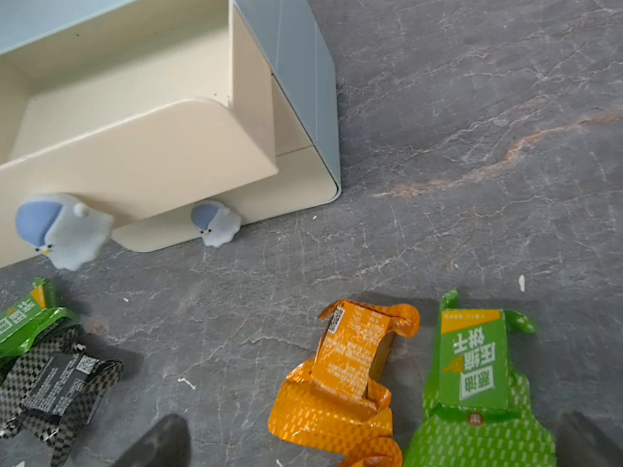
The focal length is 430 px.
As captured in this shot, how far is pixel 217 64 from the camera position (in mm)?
234

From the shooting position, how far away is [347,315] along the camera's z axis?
0.244 m

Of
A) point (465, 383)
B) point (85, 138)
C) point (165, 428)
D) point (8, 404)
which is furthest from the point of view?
point (8, 404)

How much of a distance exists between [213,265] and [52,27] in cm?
16.8

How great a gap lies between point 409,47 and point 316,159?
0.525 ft

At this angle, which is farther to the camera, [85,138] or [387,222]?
[387,222]

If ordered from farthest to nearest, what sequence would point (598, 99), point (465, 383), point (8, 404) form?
1. point (8, 404)
2. point (598, 99)
3. point (465, 383)

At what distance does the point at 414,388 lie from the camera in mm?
229

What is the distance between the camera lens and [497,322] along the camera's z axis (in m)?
0.204

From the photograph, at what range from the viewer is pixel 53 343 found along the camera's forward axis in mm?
336

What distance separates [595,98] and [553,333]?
0.155 m

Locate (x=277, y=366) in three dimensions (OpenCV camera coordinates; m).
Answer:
(-0.017, 0.071, 0.267)

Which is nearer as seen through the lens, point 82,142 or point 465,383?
point 82,142

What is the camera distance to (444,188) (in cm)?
27.5

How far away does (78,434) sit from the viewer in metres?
0.305

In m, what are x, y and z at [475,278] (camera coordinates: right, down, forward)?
(0.094, 0.023, 0.239)

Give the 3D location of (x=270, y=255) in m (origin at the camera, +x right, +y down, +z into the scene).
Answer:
(-0.026, 0.012, 0.310)

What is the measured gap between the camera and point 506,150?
26.9 cm

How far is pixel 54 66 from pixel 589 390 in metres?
0.344

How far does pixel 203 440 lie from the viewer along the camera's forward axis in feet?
0.873

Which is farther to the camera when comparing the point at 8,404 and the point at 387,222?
the point at 8,404

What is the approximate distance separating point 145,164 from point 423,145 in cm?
19.3

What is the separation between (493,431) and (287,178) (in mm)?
176
